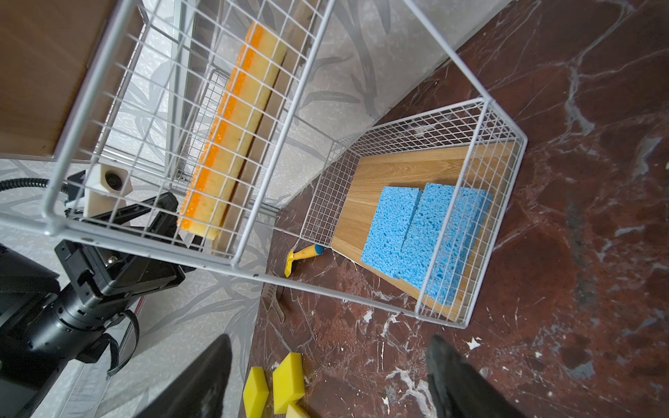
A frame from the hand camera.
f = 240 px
A straight line from the yellow scoop at <314, 250> to the orange-faced pale foam sponge at <212, 183> would be 422 millimeters long.
Measured from the camera, the closer of the orange-faced pale foam sponge at <212, 183> and the yellow sponge at <286, 376> is the orange-faced pale foam sponge.
Tip to tip, the orange-faced pale foam sponge at <212, 183> measures about 111 millimeters.
